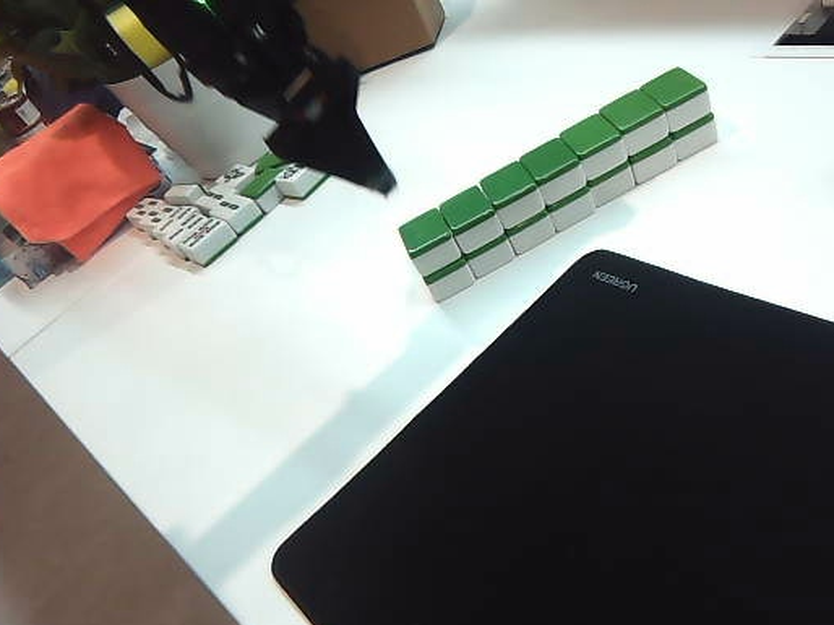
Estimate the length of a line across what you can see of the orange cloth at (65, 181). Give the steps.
Physical size ~ 16.1 cm
Endpoints: (17, 231), (122, 125)
Size in the image = sqrt((122 - 17)**2 + (231 - 125)**2) = 149 px
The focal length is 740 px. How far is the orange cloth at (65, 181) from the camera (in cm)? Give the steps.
Distance from the camera = focal length * physical size / size in the image = 740 * 16.1 / 149 = 80.0 cm
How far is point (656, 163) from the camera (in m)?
0.52
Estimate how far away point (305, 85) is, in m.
0.36
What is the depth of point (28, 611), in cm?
165.8
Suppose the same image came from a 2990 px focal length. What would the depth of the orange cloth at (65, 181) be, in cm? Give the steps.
Distance from the camera = focal length * physical size / size in the image = 2990 * 16.1 / 149 = 323.1 cm
